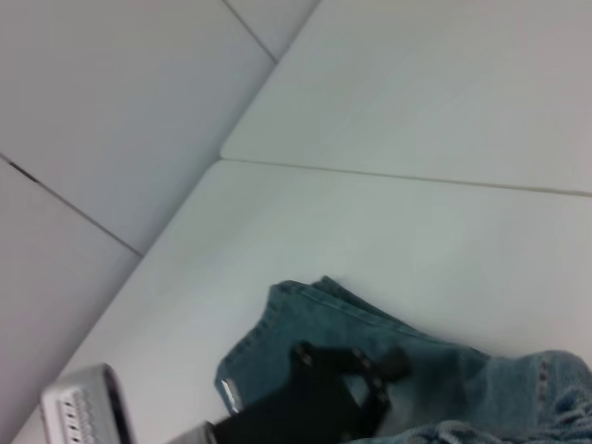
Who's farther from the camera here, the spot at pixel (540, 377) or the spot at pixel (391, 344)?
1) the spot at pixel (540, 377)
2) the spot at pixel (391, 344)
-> 2
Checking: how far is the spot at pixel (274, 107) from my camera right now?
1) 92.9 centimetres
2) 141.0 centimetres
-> 1
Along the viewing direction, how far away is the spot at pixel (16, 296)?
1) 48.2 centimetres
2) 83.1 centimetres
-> 2
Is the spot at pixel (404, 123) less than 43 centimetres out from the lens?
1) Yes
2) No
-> 2
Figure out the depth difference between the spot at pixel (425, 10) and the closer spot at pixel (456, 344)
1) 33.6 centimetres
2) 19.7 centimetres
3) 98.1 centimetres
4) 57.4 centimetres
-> 1
